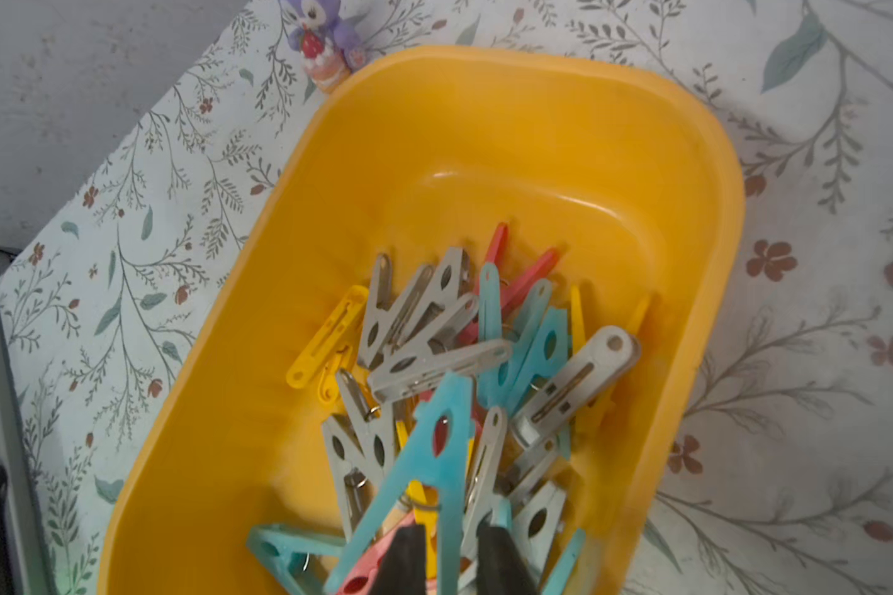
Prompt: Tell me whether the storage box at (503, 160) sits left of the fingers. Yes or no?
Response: no

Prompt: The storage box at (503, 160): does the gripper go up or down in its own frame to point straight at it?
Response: up

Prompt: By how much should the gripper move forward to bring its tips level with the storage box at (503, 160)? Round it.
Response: 15 cm

